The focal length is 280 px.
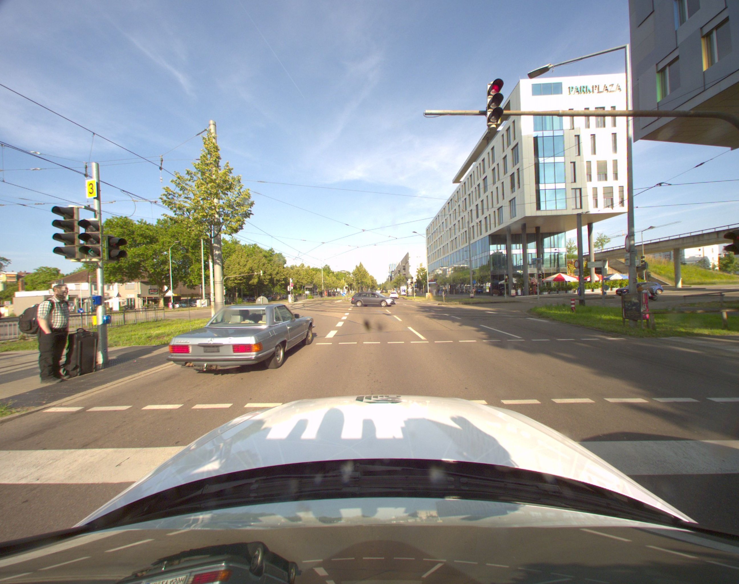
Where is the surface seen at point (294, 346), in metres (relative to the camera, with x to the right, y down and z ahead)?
(-1.92, 1.31, 6.61)

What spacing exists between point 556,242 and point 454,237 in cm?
2564

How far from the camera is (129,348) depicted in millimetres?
8059

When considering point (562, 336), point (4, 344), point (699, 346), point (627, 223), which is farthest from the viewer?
point (4, 344)

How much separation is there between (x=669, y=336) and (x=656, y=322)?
2.67 m

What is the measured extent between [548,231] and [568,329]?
150 feet

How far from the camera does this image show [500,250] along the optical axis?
159 ft

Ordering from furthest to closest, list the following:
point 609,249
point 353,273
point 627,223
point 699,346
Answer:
point 353,273
point 609,249
point 627,223
point 699,346

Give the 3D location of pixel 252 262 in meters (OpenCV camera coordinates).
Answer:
(-28.92, -6.45, 65.46)

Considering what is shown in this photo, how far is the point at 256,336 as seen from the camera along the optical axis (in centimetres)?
476

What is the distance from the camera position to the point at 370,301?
27.0 meters

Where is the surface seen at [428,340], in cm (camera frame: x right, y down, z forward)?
(162, 148, 835)

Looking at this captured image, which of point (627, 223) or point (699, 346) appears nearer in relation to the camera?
point (699, 346)

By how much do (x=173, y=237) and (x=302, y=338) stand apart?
173ft

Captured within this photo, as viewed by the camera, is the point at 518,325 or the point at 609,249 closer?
the point at 518,325

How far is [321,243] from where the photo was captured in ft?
76.8

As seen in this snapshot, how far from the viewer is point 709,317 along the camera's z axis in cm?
1070

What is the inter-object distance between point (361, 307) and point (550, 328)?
59.0 feet

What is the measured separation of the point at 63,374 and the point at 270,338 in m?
3.79

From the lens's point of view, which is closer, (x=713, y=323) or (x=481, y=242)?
(x=713, y=323)

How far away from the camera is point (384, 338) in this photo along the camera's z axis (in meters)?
8.76

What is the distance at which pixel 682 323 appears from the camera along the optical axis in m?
9.72

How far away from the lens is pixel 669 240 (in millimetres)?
38999
